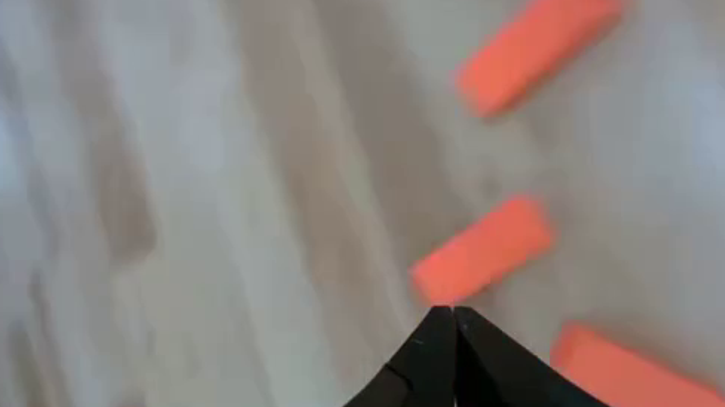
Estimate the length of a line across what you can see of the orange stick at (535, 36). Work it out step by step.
Actual size ≈ 2.1 cm
Edges: (519, 15), (556, 64)
Size in pixels = √((556 − 519)² + (64 − 15)²) = 61 px
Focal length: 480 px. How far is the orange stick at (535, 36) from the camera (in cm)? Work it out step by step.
Distance = focal length × actual size ÷ size in pixels = 480 × 2.1 ÷ 61 = 16.5 cm
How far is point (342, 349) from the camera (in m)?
0.219
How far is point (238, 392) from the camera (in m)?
0.247
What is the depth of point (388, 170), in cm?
20.4
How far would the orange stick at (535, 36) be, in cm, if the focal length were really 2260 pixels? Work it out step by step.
Distance = focal length × actual size ÷ size in pixels = 2260 × 2.1 ÷ 61 = 77.8 cm
